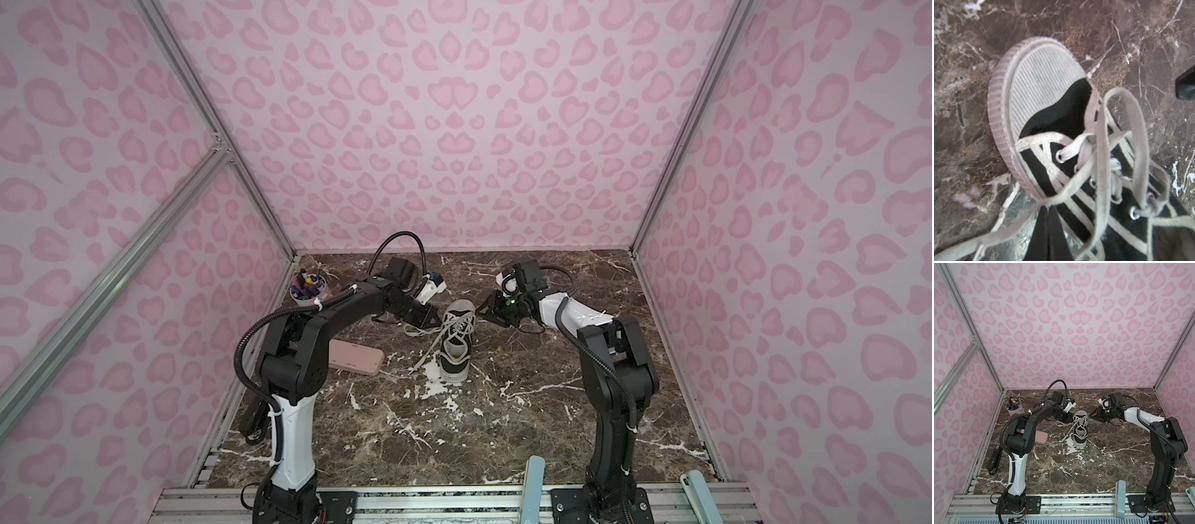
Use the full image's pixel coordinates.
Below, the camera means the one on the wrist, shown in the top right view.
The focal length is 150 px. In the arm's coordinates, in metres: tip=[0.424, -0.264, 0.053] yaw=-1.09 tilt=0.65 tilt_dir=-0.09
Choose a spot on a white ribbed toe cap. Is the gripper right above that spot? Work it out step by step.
White ribbed toe cap: pixel (1040, 81)
Going straight down, the gripper lands at: (1027, 193)
Offset right in the picture ≈ -0.003 m
Offset up in the picture ≈ 0.084 m
Picture right, in the arm's axes = (cos(yaw), sin(yaw)) = (cos(-1.09), sin(-1.09)) = (0.462, -0.887)
Picture up, in the arm's axes = (-sin(yaw), cos(yaw)) = (0.887, 0.462)
Move = offset right × picture right + offset up × picture up = -0.003 × (0.462, -0.887) + 0.084 × (0.887, 0.462) = (0.073, 0.041) m
Target = tip + move = (0.424, -0.264) + (0.073, 0.041) = (0.497, -0.223) m
Distance to move = √(0.073² + 0.041²) = 0.084 m
Lined up (within 0.02 m)? 0.084 ≥ 0.02, so no
